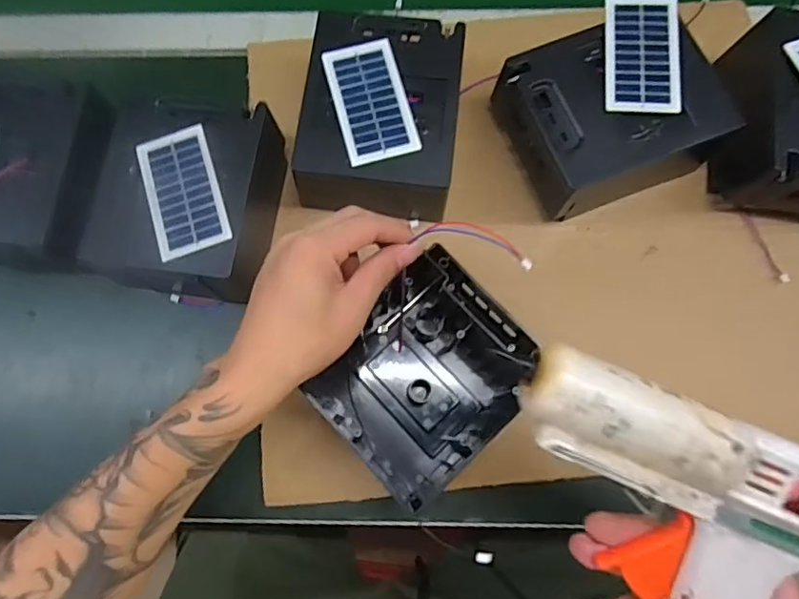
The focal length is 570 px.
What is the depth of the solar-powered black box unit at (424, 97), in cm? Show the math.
Edge pixels: (393, 16), (372, 211)
Physical size ≈ 15.6 cm
Apparent size = √((393 − 372)² + (211 − 16)²) = 196 px
Depth = focal length × physical size ÷ apparent size = 570 × 15.6 ÷ 196 = 45.4 cm
